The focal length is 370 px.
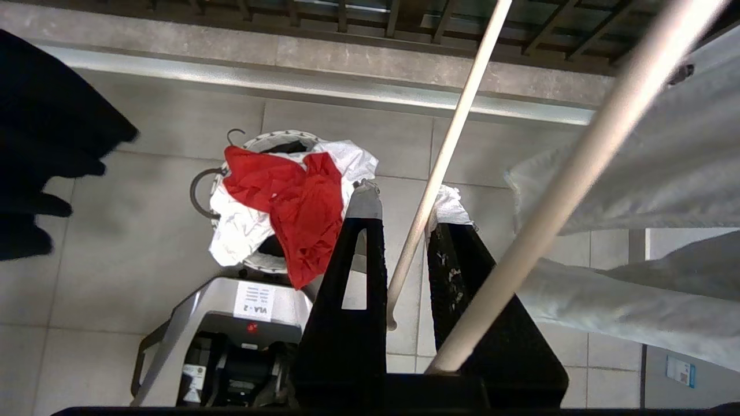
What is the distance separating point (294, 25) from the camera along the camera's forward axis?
0.992m

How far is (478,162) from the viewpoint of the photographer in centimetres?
131.8

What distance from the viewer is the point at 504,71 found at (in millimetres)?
1063

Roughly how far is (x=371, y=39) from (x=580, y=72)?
0.600 metres

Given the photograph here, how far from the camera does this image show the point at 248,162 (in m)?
0.921

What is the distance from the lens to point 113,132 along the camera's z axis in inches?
28.91

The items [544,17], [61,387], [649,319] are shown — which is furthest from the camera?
[61,387]

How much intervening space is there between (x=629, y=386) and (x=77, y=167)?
5.508 ft

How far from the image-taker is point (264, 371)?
1.033 meters

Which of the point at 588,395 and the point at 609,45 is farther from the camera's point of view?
the point at 588,395

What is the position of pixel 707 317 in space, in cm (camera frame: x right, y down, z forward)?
(31.8, 10.2, 35.4)

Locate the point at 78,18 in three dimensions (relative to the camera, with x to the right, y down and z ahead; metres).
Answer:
(-0.794, -0.519, 1.011)

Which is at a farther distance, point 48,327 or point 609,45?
point 48,327

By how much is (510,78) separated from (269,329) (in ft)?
3.164

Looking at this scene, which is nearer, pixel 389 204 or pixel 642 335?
pixel 642 335

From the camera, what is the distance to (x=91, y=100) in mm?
673

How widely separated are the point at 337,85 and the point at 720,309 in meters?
1.065

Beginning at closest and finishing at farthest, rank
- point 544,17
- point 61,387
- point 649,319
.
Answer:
point 649,319, point 544,17, point 61,387

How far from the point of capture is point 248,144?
0.945 metres

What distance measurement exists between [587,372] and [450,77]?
1.079m

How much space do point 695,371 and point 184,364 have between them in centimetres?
147.5

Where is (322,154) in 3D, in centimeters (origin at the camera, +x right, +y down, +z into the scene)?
(-12.1, -13.5, 91.7)

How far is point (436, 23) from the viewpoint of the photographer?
3.249 feet
